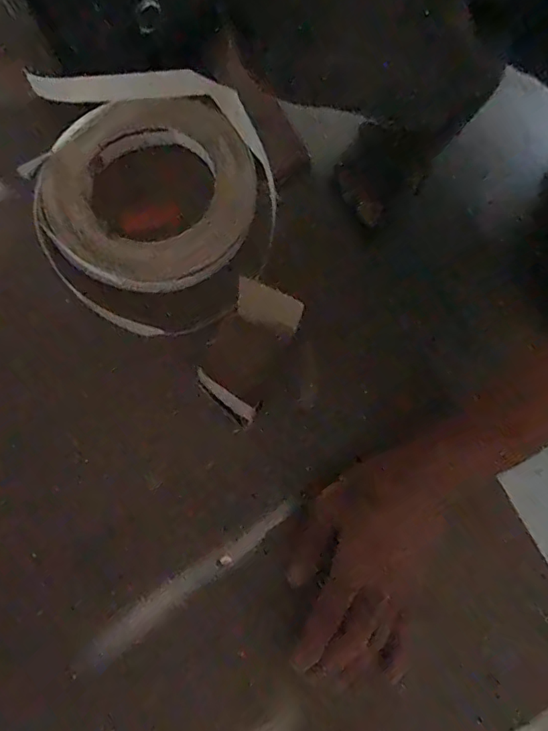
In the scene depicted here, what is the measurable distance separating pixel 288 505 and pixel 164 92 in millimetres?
337

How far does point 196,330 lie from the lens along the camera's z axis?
413 mm

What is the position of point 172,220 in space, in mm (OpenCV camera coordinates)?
(-86, -122, 428)

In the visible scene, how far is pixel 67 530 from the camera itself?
386mm

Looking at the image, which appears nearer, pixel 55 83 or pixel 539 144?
pixel 539 144

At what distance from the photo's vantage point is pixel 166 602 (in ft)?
1.225

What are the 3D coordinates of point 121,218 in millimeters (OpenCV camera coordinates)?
(-128, -124, 428)

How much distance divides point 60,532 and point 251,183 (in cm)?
31.4

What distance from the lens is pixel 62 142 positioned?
0.439 m

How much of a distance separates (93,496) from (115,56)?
1.170 ft

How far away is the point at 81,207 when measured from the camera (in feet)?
1.401

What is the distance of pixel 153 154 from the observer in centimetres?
43.9

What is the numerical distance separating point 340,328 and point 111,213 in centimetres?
21.5

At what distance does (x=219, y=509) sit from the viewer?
38.7 cm

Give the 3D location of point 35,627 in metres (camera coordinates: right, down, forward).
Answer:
(-0.170, 0.187, 0.364)

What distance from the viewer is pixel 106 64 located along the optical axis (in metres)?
0.418

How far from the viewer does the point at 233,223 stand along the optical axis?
0.421m

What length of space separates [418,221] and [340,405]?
0.160 meters

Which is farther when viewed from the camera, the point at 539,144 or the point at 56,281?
the point at 56,281

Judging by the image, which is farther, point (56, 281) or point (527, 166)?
point (56, 281)

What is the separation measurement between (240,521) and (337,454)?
0.089 metres
